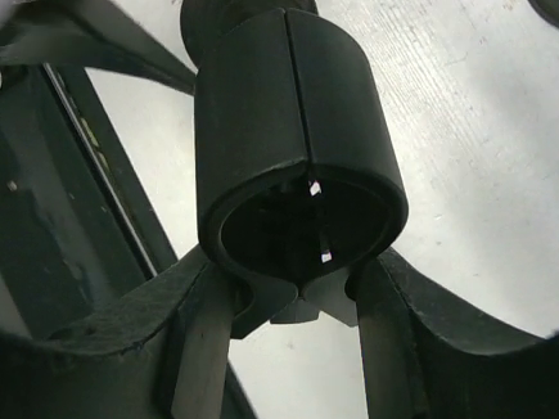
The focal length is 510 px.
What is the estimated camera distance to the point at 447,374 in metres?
0.053

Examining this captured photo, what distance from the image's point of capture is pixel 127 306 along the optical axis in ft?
0.294

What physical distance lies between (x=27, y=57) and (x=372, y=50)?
0.938 feet

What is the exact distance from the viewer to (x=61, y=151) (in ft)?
1.591

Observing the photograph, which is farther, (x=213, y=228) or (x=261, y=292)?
(x=261, y=292)

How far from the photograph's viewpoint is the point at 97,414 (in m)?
0.055

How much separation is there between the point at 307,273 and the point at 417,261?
11.88 inches

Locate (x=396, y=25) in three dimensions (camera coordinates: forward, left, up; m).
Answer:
(0.403, -0.096, 0.152)

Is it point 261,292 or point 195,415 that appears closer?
point 195,415

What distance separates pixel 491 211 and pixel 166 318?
36.1 centimetres

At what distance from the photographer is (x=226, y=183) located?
93mm

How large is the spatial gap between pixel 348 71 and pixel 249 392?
1.295 feet

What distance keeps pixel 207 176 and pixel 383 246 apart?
4.4 centimetres

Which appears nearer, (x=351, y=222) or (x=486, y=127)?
(x=351, y=222)

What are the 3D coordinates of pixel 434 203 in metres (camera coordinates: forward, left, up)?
(0.403, -0.126, 0.005)

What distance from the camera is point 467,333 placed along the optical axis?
74mm

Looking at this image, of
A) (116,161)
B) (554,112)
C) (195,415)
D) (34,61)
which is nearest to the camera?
(195,415)

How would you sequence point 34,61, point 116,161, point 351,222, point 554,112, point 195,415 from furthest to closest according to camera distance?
1. point 116,161
2. point 554,112
3. point 34,61
4. point 351,222
5. point 195,415

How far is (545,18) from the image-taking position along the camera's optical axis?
37.3 centimetres

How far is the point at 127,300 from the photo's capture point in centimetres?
9.4

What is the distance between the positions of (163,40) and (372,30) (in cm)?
18.7

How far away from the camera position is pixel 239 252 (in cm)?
11.7

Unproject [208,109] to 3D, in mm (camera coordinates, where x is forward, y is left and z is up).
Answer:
(105, 15, 21)
